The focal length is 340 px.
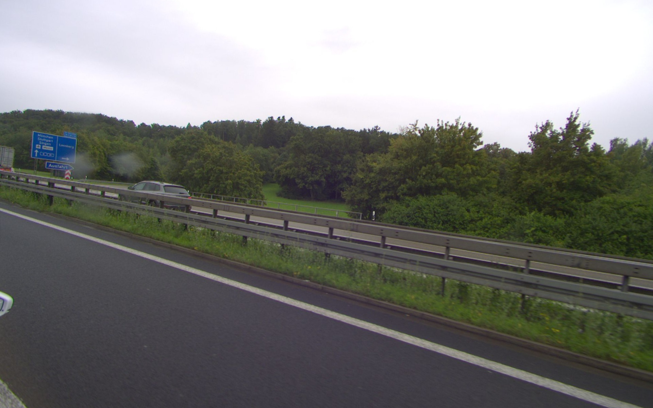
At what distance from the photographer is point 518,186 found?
2291cm

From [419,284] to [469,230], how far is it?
17.8m

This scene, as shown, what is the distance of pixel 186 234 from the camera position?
9.67 m

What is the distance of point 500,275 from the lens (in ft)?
18.4

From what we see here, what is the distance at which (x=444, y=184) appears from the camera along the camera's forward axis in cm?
2586

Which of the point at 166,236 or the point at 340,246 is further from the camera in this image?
the point at 166,236

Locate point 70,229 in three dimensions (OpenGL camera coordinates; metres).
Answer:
(-7.69, -0.48, -10.01)

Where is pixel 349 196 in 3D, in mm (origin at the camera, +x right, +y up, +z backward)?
(1979, 1482, -31138)

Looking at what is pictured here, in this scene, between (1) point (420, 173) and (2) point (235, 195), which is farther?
(2) point (235, 195)

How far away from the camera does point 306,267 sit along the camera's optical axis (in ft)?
23.6

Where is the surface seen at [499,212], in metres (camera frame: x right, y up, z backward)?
(10.98, 0.03, -21.52)

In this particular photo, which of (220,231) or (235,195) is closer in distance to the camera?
(220,231)

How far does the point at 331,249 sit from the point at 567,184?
63.5 feet

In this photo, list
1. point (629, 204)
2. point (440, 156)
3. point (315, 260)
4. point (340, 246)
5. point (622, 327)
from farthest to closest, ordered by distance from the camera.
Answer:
1. point (440, 156)
2. point (629, 204)
3. point (315, 260)
4. point (340, 246)
5. point (622, 327)

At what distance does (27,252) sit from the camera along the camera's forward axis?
6.43m

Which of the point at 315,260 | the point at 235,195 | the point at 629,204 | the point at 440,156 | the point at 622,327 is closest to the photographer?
the point at 622,327

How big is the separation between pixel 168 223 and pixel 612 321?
12.3m

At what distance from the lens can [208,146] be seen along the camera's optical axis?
141ft

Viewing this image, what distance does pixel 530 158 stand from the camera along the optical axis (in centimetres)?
2294

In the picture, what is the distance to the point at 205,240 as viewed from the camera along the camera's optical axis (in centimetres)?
885

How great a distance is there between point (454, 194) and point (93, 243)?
70.1 ft

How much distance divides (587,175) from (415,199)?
10.3 m

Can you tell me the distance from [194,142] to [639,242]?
144ft
